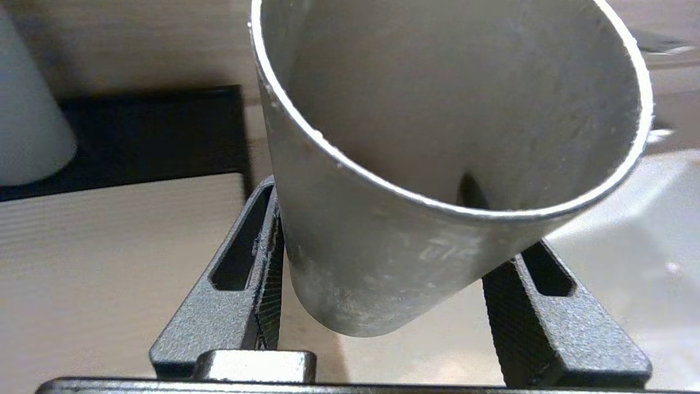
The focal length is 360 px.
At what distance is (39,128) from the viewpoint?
8.71 inches

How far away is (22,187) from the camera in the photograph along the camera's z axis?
230mm

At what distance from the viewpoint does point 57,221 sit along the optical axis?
0.853 feet

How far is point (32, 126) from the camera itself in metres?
0.22

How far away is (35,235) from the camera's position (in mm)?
259

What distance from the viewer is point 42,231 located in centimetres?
25.9
